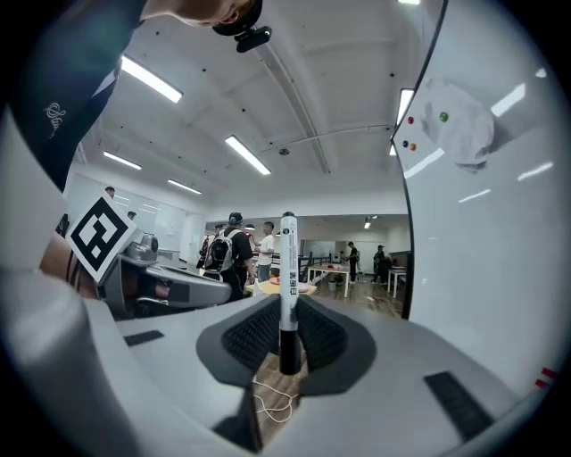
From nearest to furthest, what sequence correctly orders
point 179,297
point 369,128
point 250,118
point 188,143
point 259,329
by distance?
1. point 259,329
2. point 179,297
3. point 369,128
4. point 250,118
5. point 188,143

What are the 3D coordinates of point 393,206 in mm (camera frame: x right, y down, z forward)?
(2380, -499, 2580)

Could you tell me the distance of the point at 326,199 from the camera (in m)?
3.257

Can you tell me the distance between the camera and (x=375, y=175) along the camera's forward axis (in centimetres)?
284.1

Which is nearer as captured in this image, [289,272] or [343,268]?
[289,272]

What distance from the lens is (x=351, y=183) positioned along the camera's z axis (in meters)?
3.055

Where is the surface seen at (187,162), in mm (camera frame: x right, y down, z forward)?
(-2992, -1961, 3247)

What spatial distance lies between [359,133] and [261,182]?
3.034m

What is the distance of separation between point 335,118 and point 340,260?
4.402 m

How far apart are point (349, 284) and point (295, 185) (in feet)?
11.879

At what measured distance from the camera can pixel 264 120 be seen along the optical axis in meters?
2.160

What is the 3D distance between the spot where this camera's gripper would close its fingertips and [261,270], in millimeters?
2469

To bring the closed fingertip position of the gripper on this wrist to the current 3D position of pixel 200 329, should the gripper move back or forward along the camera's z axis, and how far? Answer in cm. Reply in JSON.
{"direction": "back", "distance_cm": 5.9}

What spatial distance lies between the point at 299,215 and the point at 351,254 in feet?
8.625

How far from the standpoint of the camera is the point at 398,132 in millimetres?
446

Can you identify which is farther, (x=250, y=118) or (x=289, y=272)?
(x=250, y=118)

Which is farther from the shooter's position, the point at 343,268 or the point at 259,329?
the point at 343,268

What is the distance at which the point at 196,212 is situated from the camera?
4827mm

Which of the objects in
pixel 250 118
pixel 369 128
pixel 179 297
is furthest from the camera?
pixel 250 118

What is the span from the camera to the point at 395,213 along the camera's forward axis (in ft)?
8.358

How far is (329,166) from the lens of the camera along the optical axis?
3160 millimetres

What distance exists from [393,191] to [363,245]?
2571 millimetres

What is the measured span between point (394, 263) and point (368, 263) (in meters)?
0.973

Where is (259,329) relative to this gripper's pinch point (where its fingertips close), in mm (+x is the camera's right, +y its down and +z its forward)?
(-12, 13, -31)

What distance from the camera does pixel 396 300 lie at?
2.385 meters

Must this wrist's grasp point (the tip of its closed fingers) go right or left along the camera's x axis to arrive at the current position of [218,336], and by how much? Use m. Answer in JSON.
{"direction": "left", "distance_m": 0.024}

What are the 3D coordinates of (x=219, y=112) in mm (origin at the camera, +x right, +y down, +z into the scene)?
(-1291, -2187, 1925)
